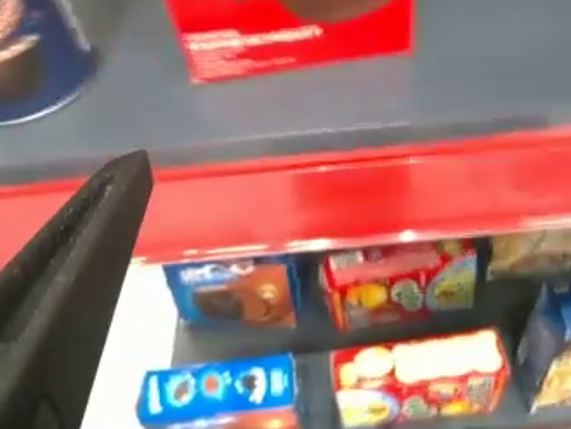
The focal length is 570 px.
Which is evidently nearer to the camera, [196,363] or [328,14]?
[328,14]

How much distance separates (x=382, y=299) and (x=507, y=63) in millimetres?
356

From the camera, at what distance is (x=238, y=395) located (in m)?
0.489

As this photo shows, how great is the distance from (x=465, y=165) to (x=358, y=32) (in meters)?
0.071

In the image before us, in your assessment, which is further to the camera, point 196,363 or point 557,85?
point 196,363

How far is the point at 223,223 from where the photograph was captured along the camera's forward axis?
233 millimetres

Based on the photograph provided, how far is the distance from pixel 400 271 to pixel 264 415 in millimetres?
176

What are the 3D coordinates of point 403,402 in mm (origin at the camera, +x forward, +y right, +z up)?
(492, 104, -165)

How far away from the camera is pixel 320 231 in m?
0.232

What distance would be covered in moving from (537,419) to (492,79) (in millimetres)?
386

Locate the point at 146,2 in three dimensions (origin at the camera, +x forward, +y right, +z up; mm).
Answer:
(291, -70, 107)

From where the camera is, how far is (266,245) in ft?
0.778

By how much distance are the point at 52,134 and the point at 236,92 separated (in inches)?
3.07

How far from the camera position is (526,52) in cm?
22.9

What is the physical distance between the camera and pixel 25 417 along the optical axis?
0.252ft

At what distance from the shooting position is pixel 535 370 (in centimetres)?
47.1

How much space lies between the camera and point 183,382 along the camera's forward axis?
0.502 metres

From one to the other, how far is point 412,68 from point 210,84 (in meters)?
0.086

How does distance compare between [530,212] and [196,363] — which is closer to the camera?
[530,212]

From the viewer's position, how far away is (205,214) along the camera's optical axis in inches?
9.11

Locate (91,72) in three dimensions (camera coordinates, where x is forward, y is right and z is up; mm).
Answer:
(259, -86, 64)
